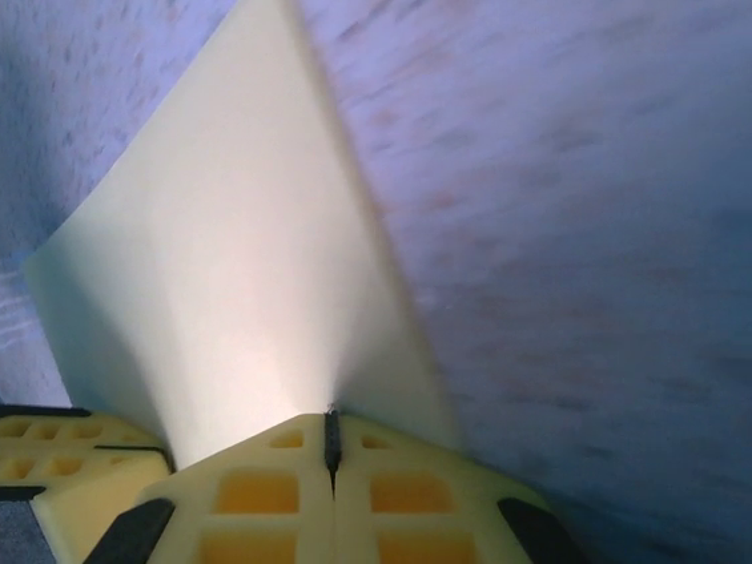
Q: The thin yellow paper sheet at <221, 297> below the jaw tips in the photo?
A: no
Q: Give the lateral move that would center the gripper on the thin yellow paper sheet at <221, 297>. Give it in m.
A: left: 0.025 m
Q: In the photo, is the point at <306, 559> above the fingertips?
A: no
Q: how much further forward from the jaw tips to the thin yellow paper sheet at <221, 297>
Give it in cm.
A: roughly 3.0 cm
